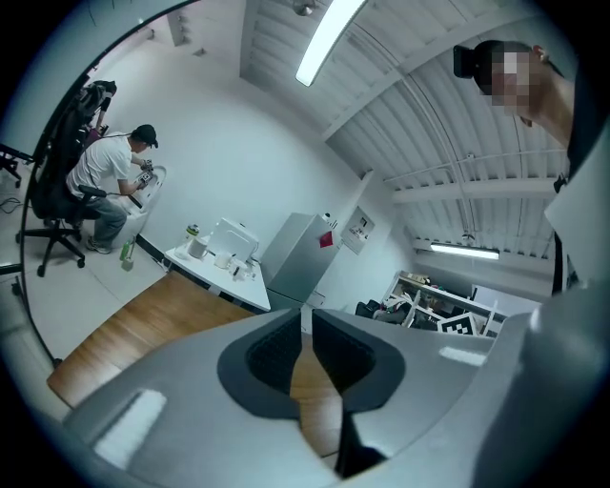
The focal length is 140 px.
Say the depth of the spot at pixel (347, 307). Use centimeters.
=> That's 229.8 cm.
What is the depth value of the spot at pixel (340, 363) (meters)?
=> The camera is 0.075 m from the spot at pixel (340, 363).
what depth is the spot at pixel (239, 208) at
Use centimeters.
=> 159.1 cm.
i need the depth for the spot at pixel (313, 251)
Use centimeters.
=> Its depth is about 145.8 cm.
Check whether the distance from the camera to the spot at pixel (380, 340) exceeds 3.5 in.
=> no
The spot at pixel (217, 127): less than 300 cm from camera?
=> yes
